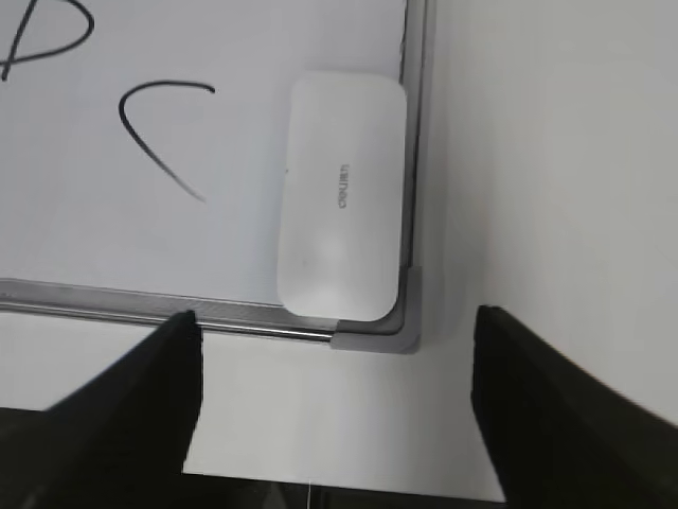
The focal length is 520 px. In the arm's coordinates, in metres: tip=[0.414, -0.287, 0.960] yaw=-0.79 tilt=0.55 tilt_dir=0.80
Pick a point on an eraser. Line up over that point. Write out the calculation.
Eraser: at (342, 195)
Where the gripper would land: (334, 321)
Error right in the image ~ 0.005 m
Error up in the image ~ 0.066 m
Image right, in the arm's axes = (cos(yaw), sin(yaw)) = (cos(-0.79), sin(-0.79)) = (0.704, -0.710)
Image up, in the arm's axes = (-sin(yaw), cos(yaw)) = (0.710, 0.704)
Move = error right * image right + error up * image up = 0.005 * (0.704, -0.710) + 0.066 * (0.710, 0.704) = (0.050, 0.043) m
Target = tip + move = (0.414, -0.287) + (0.050, 0.043) = (0.464, -0.244) m
Length of the move = sqrt(0.050**2 + 0.043**2) = 0.066 m
Lined up before moving (within 0.02 m)? 0.066 >= 0.02, so no
